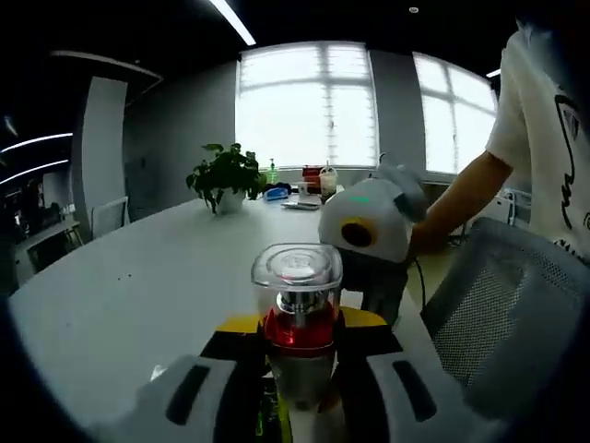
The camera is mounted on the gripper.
<question>The bench at column 138, row 286: more than 0.7 metres from the lens or not?</question>
<answer>no</answer>
<question>Compare the depth of the surface at column 178, row 217 and the surface at column 272, row 101; which is closer to the camera? Reply in plain English.</question>
<answer>For the surface at column 178, row 217 versus the surface at column 272, row 101, closer to the camera is the surface at column 178, row 217.</answer>
<question>What is the true 3D distance from the surface at column 157, row 235 to the bench at column 138, row 286? Reply in plain English.</question>
<answer>The distance separating the surface at column 157, row 235 and the bench at column 138, row 286 is roughly 0.359 metres.</answer>
<question>Tell me the distance from the viewpoint to the surface at column 296, row 61. Reply in plain English.</question>
<answer>The camera sees the surface at column 296, row 61 at a depth of 1.914 metres.</answer>
<question>Can you see whether the surface at column 157, row 235 or the surface at column 448, row 297 is farther from the camera? Reply in plain English.</question>
<answer>Checking the surface at column 157, row 235 against the surface at column 448, row 297, the farther from the camera turns out to be the surface at column 157, row 235.</answer>
<question>The surface at column 302, row 115 vs the surface at column 403, row 173: is the first one nearer the camera?</question>
<answer>no</answer>
